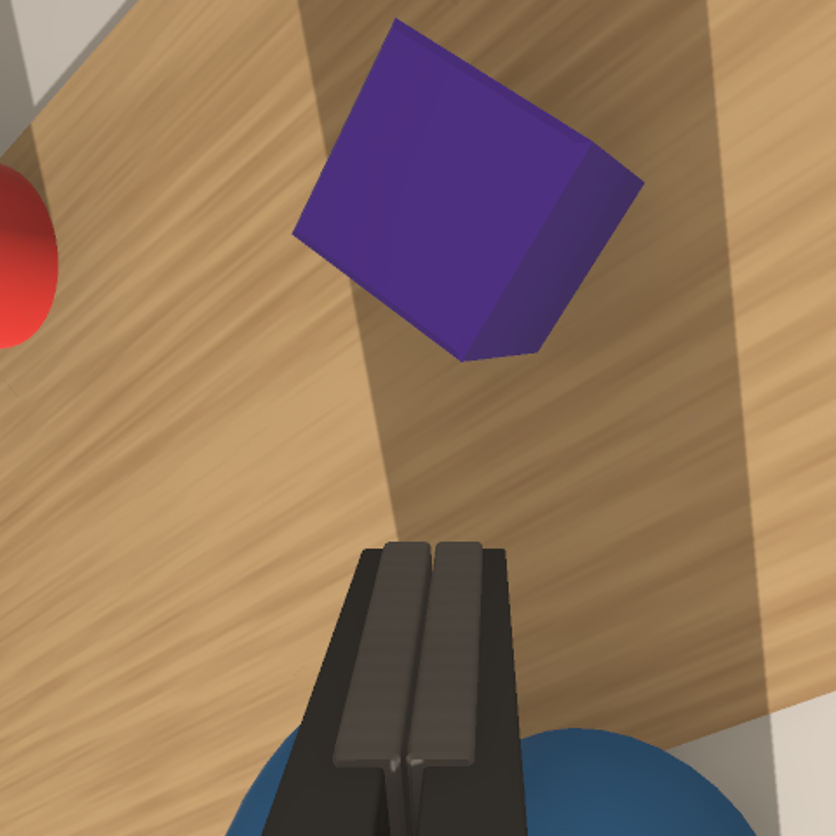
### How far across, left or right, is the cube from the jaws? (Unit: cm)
0.4cm right

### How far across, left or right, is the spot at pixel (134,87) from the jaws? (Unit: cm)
8.2cm left

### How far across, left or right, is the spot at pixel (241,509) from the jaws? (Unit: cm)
5.7cm left

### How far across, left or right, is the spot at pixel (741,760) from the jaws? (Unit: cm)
5.9cm right

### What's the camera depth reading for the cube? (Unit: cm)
11.8cm

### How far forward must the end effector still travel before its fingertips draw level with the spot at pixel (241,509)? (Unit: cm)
7.6cm

